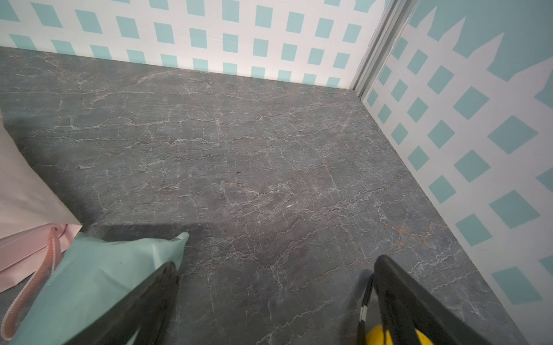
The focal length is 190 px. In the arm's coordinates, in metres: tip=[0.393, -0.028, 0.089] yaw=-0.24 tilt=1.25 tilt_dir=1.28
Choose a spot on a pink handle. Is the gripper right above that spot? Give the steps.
Pink handle: pixel (52, 256)
Where the gripper would land: (256, 312)
Gap right in the picture ≈ -0.153 m
Gap up in the picture ≈ 0.023 m
Picture right, in the arm's axes = (cos(yaw), sin(yaw)) = (cos(-0.24), sin(-0.24)) = (0.971, -0.238)
Picture up, in the arm's axes = (-sin(yaw), cos(yaw)) = (0.238, 0.971)
Move = gap right × picture right + gap up × picture up = -0.153 × (0.971, -0.238) + 0.023 × (0.238, 0.971) = (-0.143, 0.059) m
Goal = tip + move = (0.393, -0.028) + (-0.143, 0.059) = (0.250, 0.031) m
Length of the move = √((-0.143)² + 0.059²) = 0.155 m
Lined up (within 0.02 m)? 0.155 ≥ 0.02, so no
